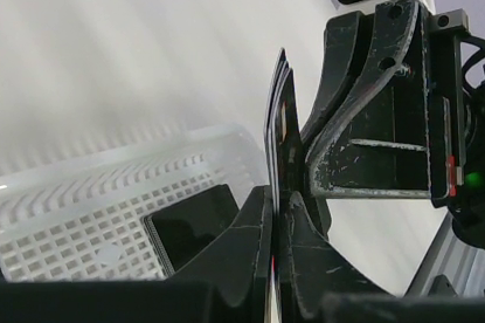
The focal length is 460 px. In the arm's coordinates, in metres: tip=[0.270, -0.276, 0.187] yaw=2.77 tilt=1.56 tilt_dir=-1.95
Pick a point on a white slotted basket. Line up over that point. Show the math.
White slotted basket: at (91, 214)
Spot straight below the gripper: (59, 321)
Error right in the picture ~ -0.001 m
Error up in the picture ~ 0.065 m
Picture right, in the arm's axes = (cos(yaw), sin(yaw)) = (cos(2.77), sin(2.77)) = (-0.932, 0.363)
Picture up, in the arm's axes = (-sin(yaw), cos(yaw)) = (-0.363, -0.932)
Move = error right * picture right + error up * picture up = -0.001 * (-0.932, 0.363) + 0.065 * (-0.363, -0.932) = (-0.023, -0.061) m
New position = tip + move = (0.270, -0.276) + (-0.023, -0.061) = (0.247, -0.337) m
Length of the move = sqrt((-0.023)**2 + (-0.061)**2) = 0.065 m
Already lined up (within 0.02 m)? 0.065 >= 0.02, so no
